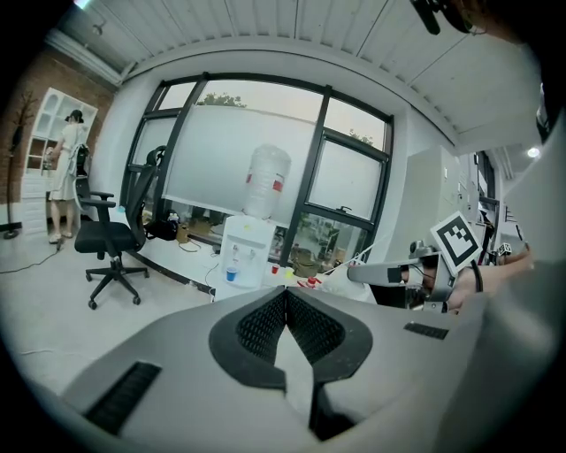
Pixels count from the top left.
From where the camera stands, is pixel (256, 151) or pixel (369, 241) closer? Pixel (256, 151).
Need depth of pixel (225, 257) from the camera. 0.81 metres.
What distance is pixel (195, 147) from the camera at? 1.31 metres.
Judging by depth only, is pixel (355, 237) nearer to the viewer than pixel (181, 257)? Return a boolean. False
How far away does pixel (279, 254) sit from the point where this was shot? 1.44 metres.
